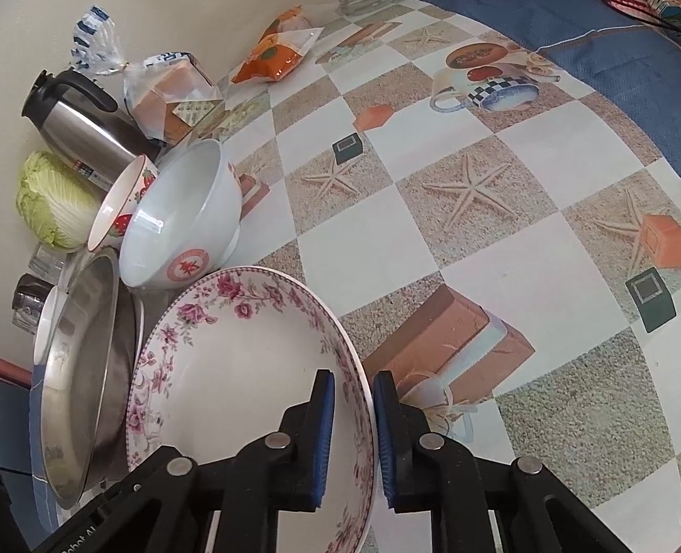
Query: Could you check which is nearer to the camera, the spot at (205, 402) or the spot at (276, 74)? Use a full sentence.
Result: Of the two, the spot at (205, 402) and the spot at (276, 74), the one nearest the camera is the spot at (205, 402).
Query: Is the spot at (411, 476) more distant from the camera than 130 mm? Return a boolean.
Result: false
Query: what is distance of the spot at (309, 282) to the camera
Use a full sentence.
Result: From the lens, the spot at (309, 282) is about 176 mm away.
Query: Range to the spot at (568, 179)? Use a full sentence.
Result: The distance from the camera to the spot at (568, 179) is 126 mm.
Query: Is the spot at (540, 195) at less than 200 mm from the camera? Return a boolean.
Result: true
